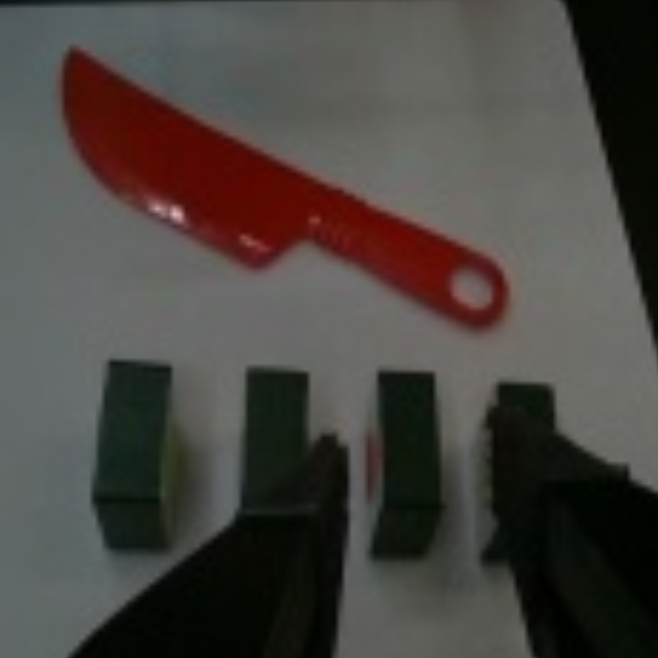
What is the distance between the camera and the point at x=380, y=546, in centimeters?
29.2
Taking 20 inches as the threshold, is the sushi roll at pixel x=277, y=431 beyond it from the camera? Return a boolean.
false
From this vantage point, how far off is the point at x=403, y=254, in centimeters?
34.3
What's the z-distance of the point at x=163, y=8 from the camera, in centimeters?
38.5
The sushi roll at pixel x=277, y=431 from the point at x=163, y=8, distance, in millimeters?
173
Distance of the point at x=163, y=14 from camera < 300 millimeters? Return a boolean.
false
